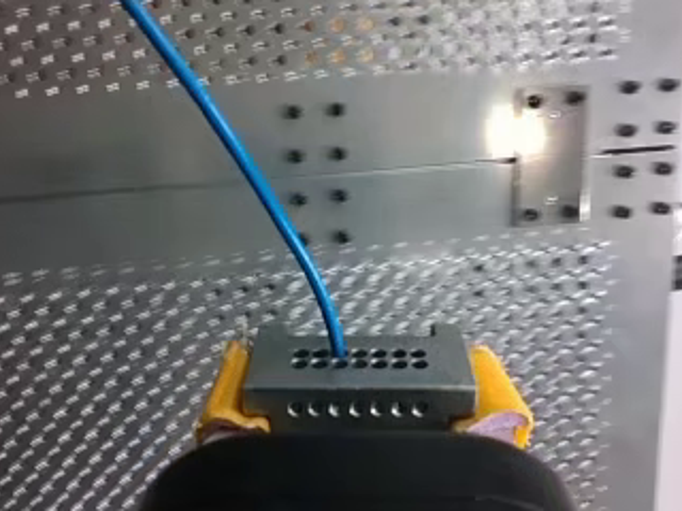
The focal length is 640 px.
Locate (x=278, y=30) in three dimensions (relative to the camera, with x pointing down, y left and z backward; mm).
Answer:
(-152, 42, -439)

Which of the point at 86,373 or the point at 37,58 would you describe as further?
the point at 86,373

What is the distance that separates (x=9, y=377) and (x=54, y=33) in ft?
0.813

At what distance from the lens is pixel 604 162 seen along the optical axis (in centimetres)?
47.3

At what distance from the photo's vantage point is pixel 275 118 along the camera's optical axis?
0.451m

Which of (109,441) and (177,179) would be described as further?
(109,441)

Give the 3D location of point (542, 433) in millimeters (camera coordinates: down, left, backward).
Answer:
(145, -164, -519)

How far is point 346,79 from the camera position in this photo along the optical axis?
0.449 meters

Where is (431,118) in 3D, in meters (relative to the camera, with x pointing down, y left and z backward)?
(-0.098, -0.064, -0.458)

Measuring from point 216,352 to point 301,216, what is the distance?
0.403ft

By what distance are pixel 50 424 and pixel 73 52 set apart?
272 mm

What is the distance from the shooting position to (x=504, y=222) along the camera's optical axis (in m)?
0.478

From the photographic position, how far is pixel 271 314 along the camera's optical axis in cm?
48.3

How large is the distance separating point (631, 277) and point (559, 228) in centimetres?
7.2

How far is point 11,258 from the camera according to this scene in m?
0.459

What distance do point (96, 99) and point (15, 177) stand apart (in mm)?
79

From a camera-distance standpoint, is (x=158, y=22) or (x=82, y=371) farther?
(x=82, y=371)

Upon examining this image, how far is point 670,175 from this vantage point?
1.567 feet

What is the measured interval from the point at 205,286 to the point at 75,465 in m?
0.176

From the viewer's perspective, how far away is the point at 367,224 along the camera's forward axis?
47.1cm

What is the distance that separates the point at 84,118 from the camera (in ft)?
1.452
